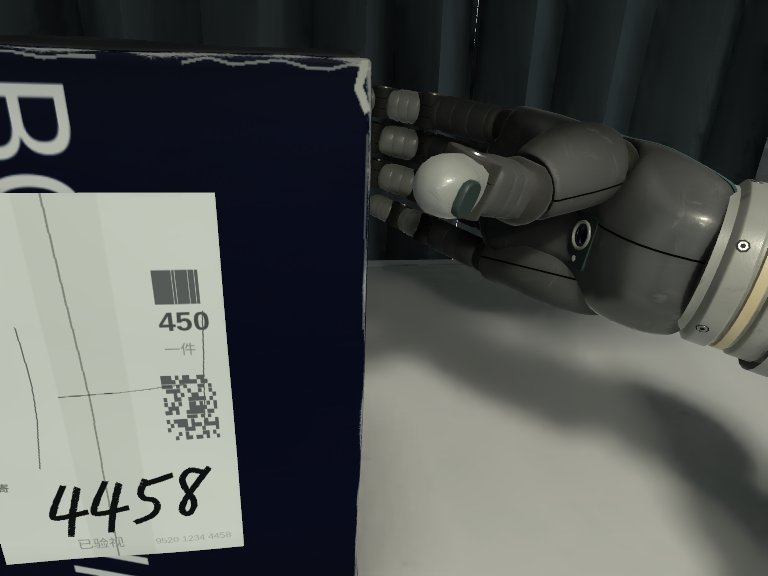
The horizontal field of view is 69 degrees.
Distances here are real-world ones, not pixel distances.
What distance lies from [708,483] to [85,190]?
1.023 feet

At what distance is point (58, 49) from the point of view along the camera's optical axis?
0.443 ft

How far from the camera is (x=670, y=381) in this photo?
379 mm

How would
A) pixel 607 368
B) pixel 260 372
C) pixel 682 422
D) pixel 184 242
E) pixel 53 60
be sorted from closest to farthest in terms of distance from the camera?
pixel 53 60 → pixel 184 242 → pixel 260 372 → pixel 682 422 → pixel 607 368

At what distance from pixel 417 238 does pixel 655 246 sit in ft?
0.398

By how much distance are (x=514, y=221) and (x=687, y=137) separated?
52.4 cm

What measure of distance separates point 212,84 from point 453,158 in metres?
0.064

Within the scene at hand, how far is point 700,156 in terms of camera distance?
2.147ft

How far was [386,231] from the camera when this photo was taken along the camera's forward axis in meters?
0.645

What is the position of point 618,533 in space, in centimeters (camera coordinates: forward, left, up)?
(25.8, -10.8, -11.3)

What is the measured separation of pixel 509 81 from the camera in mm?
555

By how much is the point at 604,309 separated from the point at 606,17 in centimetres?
46.0

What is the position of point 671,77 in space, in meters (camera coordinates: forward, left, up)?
(0.595, -0.305, 0.223)

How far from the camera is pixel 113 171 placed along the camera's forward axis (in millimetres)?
147

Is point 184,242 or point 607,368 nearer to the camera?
point 184,242

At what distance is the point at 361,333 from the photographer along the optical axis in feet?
0.581

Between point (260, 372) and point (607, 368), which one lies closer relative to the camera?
point (260, 372)

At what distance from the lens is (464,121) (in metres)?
0.258

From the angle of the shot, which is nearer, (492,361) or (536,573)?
(536,573)

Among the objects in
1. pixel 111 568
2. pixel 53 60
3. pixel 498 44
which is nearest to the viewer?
pixel 53 60

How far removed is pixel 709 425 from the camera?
336 mm

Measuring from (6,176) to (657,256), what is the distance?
194 mm

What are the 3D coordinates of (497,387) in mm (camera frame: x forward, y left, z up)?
(365, -74, -65)
